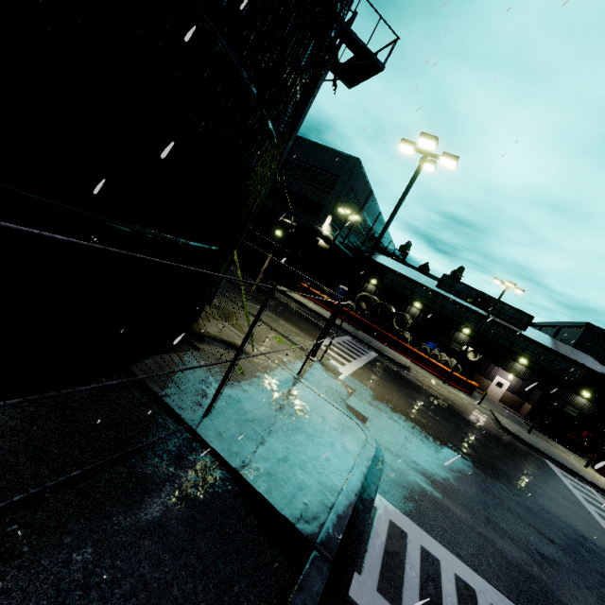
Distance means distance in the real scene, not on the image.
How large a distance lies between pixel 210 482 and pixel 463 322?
118 ft

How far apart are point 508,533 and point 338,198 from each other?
28618 mm

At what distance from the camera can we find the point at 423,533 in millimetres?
6555

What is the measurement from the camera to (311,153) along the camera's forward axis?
1289 inches

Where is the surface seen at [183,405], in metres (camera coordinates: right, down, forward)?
(-2.36, 2.04, 6.03)

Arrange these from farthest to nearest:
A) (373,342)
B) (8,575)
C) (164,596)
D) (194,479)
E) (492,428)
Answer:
(373,342)
(492,428)
(194,479)
(164,596)
(8,575)

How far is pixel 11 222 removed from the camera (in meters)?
3.54

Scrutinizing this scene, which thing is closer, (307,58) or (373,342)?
(307,58)

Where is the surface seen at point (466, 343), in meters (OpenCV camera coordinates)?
(18.64, 4.67, 34.38)

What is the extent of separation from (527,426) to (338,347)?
22.2m

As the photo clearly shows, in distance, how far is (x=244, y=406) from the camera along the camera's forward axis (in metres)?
7.09

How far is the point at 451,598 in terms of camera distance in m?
5.30

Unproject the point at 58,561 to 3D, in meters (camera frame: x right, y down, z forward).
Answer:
(-2.47, 2.61, 3.06)

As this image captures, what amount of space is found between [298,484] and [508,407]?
121 feet

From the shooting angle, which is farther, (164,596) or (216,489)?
(216,489)

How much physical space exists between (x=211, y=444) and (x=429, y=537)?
5.18 metres

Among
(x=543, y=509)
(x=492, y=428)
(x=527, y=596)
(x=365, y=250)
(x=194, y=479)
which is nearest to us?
(x=194, y=479)

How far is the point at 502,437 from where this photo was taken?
759 inches

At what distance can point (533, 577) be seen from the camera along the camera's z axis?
23.4 ft

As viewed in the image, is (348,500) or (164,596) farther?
(348,500)

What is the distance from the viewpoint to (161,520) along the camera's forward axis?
3926 millimetres

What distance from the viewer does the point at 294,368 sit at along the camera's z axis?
11.5 m

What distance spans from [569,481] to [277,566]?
2139cm
